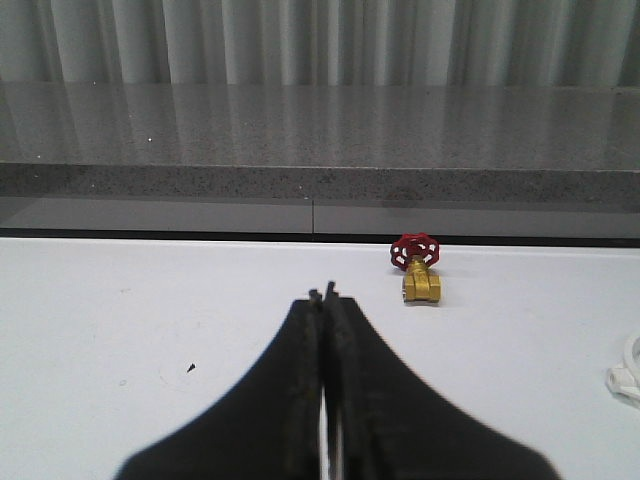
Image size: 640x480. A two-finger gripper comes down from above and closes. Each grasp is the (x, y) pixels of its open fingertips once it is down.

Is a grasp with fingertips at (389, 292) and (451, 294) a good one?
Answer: Yes

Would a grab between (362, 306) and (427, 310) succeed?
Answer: No

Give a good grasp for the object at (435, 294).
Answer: [[380, 257], [448, 262]]

